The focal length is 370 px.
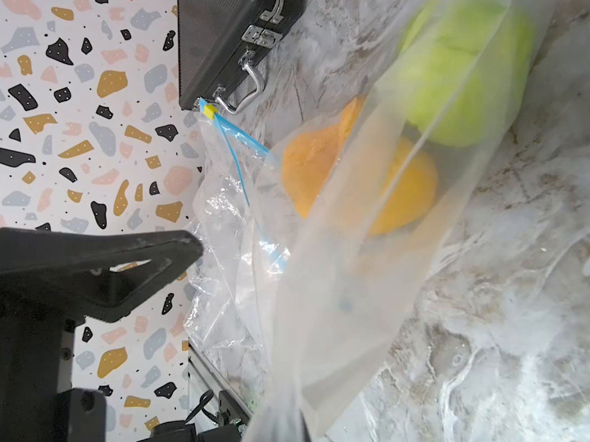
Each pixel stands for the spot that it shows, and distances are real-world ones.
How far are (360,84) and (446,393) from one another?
0.233m

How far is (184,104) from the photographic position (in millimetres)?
585

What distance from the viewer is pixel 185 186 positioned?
30.18 inches

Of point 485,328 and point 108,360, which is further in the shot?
point 108,360

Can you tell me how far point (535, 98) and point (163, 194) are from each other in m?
0.676

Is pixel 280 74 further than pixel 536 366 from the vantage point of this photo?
Yes

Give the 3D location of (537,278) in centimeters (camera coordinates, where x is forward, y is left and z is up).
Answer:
(20.0, -12.8, -2.9)

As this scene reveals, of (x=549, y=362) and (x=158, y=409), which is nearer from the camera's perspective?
(x=549, y=362)

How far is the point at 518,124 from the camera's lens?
0.685 ft

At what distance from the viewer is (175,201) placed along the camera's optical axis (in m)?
0.759

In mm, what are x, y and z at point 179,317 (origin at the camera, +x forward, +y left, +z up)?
(772, 246, -191)

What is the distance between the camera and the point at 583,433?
18.3cm

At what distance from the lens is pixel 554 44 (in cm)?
19.4

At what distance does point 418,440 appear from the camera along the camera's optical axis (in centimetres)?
26.7

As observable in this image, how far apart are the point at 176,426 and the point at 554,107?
50.0 centimetres

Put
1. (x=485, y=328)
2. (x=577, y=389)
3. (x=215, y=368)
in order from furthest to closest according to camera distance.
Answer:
(x=215, y=368) > (x=485, y=328) > (x=577, y=389)

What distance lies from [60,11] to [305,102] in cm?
54.6

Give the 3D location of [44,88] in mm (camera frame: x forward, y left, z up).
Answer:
(634, 446, 220)

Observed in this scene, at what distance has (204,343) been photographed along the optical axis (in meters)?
0.684

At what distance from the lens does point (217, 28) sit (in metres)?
0.440

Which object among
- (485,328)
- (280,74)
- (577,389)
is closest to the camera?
(577,389)

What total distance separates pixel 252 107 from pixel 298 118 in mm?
130

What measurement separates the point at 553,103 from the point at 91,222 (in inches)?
28.28
